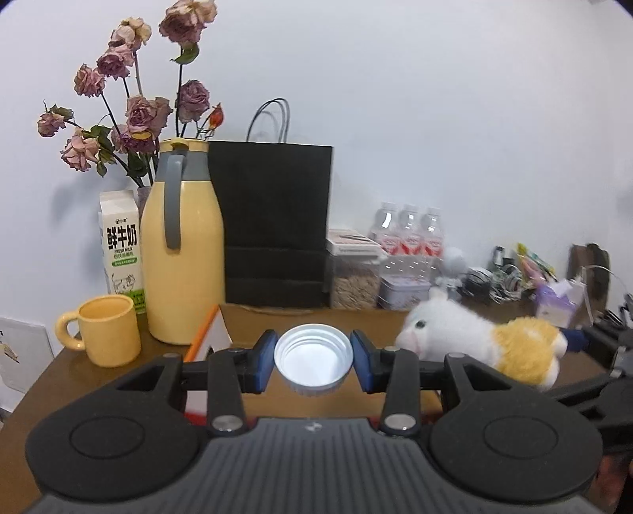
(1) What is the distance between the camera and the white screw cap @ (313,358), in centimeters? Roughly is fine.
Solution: about 13 centimeters
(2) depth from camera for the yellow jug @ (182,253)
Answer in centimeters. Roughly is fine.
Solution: about 39 centimeters
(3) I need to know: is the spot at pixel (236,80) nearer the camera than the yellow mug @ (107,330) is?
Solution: no
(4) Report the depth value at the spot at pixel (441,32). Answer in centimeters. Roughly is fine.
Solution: about 58 centimeters
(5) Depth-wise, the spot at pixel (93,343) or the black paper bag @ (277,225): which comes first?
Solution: the spot at pixel (93,343)
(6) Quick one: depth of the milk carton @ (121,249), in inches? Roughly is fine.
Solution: about 18 inches
